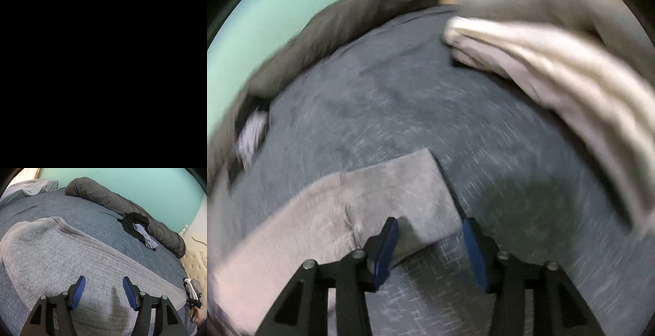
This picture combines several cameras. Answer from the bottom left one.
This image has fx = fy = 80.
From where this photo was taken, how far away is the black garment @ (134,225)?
57 centimeters
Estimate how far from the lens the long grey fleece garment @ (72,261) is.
17 centimeters
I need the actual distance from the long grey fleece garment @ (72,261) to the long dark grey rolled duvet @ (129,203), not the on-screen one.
84 centimeters
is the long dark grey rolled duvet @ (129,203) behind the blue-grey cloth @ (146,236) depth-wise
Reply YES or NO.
YES
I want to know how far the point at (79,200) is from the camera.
55 centimeters
